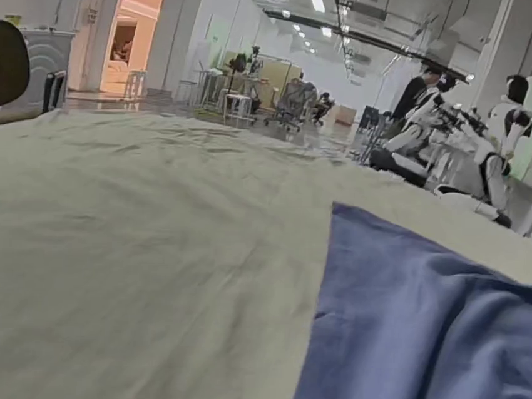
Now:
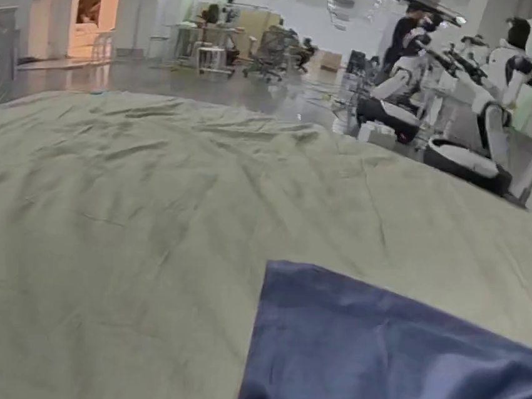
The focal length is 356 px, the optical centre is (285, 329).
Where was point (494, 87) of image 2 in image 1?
[494, 138]
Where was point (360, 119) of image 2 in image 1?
[374, 168]
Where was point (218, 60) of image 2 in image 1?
[243, 107]
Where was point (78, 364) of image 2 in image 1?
[250, 219]
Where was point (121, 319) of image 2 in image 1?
[266, 210]
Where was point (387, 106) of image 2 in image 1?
[397, 158]
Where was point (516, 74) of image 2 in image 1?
[515, 126]
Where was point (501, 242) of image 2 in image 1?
[484, 237]
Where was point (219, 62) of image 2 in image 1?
[243, 110]
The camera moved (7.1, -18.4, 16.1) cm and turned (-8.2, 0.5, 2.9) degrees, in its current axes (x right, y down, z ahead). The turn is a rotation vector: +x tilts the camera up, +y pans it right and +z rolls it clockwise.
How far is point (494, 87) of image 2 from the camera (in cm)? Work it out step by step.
In image 1: (494, 138)
Lens distortion: too large to triangulate
Depth ~ 187.6 cm
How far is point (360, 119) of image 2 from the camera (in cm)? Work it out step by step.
In image 1: (374, 168)
Lens distortion: too large to triangulate
Depth ~ 327.5 cm
